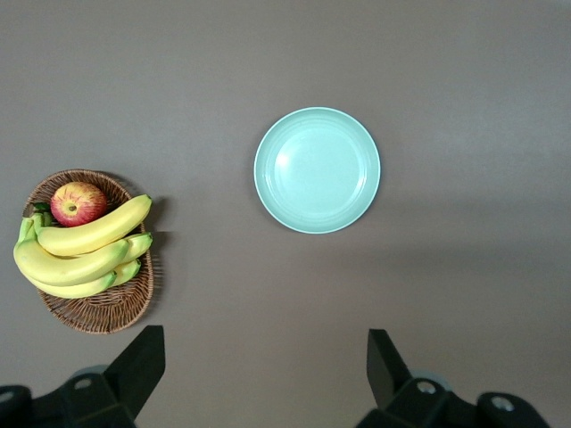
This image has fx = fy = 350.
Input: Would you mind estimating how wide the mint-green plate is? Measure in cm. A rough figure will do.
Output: The estimated width of the mint-green plate is 20 centimeters.
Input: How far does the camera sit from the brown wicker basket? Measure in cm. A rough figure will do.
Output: The brown wicker basket has a depth from the camera of 60 centimeters.
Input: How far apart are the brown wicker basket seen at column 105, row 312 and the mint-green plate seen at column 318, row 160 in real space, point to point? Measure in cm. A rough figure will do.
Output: The 3D distance between the brown wicker basket seen at column 105, row 312 and the mint-green plate seen at column 318, row 160 comes to 45 centimeters.
